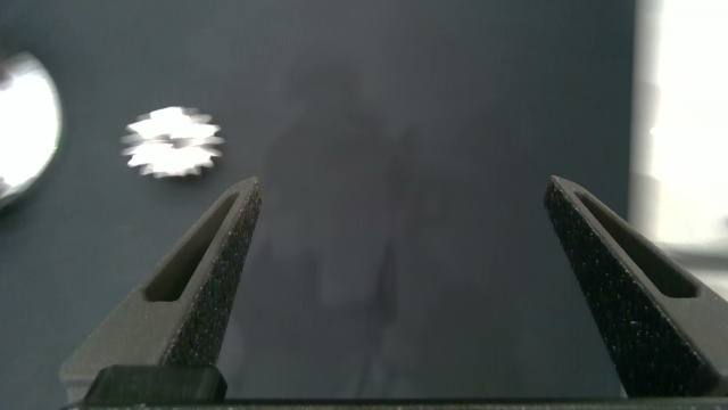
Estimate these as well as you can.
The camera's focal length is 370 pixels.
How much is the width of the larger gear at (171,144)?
6.8 cm
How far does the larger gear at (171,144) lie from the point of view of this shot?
27.6 cm
